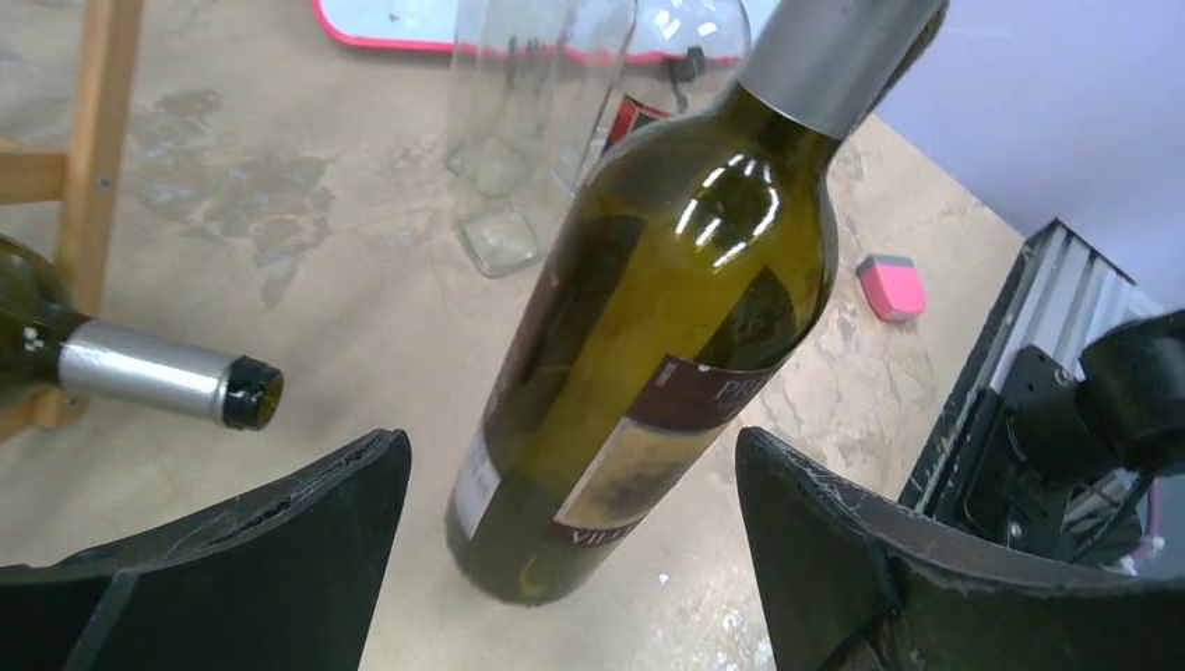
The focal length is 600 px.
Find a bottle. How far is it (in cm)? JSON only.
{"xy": [681, 294], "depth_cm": 13.8}
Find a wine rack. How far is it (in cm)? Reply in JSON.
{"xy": [71, 175], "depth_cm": 24.4}
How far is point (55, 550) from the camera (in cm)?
26.0
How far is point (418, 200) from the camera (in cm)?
40.4
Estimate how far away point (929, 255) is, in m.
0.543
